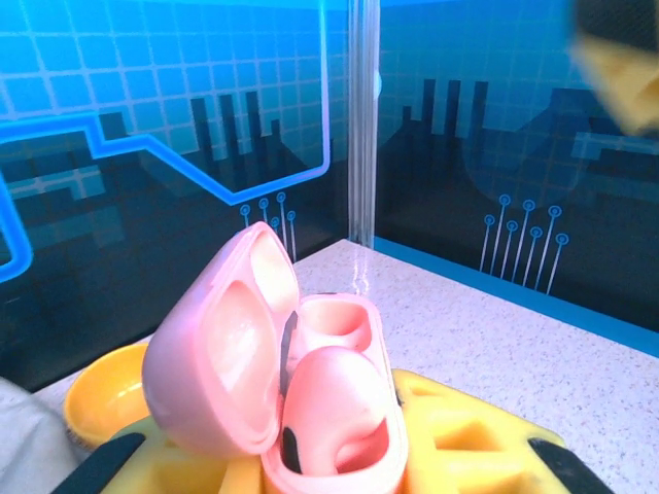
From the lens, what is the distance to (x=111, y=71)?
436mm

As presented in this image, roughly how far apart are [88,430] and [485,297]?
0.527 metres

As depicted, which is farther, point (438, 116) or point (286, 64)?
point (438, 116)

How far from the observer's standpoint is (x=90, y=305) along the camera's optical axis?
1.602 feet

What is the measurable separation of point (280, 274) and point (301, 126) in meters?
0.601

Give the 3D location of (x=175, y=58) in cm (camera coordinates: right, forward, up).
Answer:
(-18.6, 48.1, 22.8)

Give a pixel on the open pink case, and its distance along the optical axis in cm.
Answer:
(295, 396), 5.7 cm

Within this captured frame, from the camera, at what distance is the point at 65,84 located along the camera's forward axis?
40.9 centimetres

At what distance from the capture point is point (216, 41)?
0.512m

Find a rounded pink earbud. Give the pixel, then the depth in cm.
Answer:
[335,417], 5.3 cm

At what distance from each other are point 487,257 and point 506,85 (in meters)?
0.272

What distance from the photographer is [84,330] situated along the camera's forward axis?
49.3 centimetres

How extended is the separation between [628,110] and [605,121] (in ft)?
1.614

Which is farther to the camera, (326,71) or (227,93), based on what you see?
(326,71)

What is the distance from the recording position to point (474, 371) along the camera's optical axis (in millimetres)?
475

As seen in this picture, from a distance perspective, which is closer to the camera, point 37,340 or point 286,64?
point 37,340

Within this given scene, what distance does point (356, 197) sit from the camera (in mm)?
791

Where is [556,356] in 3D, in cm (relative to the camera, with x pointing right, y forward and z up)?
(28.1, 49.2, -13.7)

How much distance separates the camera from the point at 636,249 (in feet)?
1.711
